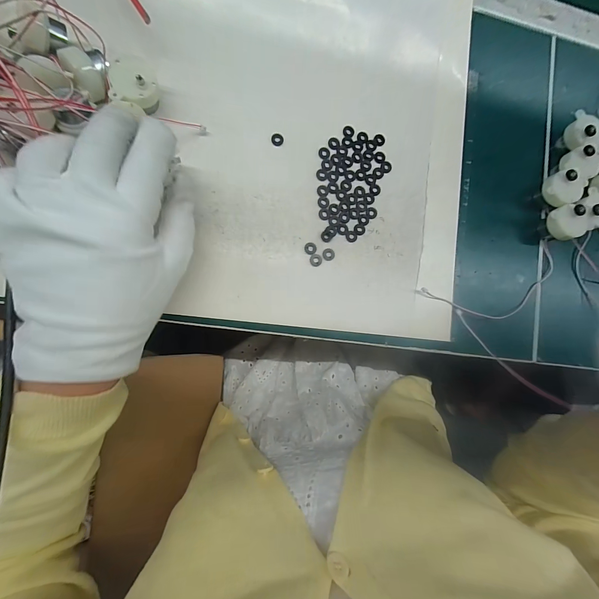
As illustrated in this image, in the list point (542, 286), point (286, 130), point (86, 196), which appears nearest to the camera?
point (86, 196)

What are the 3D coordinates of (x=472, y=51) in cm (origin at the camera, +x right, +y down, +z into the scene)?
(17.5, -25.1, 28.9)

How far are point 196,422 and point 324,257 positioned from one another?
0.816 ft

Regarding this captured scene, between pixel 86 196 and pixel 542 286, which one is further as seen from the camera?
pixel 542 286

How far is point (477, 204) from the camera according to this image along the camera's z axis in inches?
11.12

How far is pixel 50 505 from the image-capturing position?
20.0 centimetres

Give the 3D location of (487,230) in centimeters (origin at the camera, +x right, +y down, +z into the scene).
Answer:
(18.7, -6.9, 28.5)

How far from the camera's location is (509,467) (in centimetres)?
28.7

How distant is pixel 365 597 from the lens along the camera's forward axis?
5.86 inches

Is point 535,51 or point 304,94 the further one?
point 535,51

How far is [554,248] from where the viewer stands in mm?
291

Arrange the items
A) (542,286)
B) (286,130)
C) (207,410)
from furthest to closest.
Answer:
(207,410), (542,286), (286,130)

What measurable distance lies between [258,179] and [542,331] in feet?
1.035

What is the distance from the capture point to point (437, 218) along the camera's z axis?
0.272 metres

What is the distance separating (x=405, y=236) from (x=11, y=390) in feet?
0.995

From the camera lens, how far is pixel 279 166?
25.2 centimetres

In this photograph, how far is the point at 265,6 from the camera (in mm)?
256

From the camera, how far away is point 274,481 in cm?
21.4

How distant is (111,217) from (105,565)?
0.311m

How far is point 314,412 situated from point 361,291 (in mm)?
140

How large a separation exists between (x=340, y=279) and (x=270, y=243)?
0.225 ft

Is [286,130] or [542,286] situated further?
[542,286]

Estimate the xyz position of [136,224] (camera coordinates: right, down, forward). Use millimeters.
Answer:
(-91, -42, 159)
